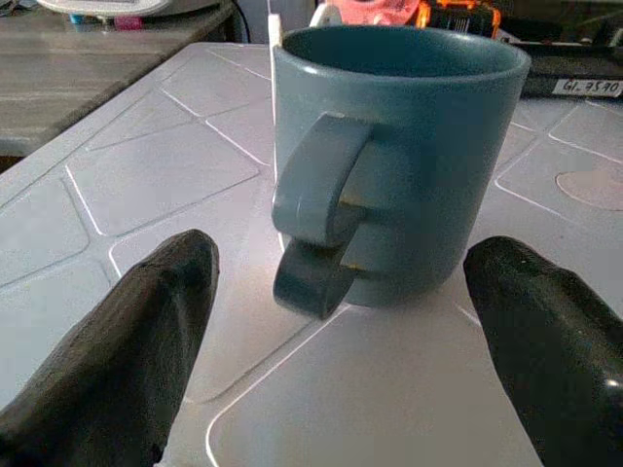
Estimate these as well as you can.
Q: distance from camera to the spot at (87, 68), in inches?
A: About 16.3 in
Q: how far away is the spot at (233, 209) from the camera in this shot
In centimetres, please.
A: About 21.0 cm
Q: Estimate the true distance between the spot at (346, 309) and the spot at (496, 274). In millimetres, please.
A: About 75 mm
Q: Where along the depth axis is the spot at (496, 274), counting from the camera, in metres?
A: About 0.086 m
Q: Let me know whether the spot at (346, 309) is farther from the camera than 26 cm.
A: No
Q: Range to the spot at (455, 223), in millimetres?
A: About 127 mm
